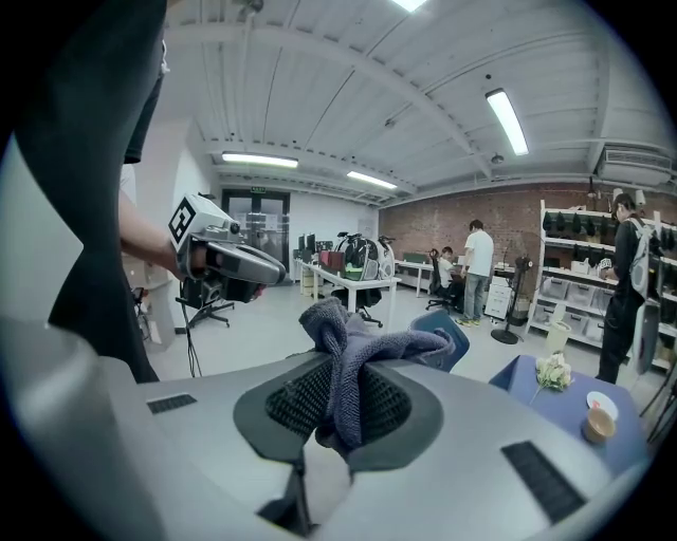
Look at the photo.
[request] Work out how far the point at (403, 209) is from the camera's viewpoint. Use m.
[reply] ~4.70 metres
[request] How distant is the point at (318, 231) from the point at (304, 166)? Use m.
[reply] ~2.04 metres
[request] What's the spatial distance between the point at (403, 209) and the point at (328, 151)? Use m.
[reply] ~3.00 metres
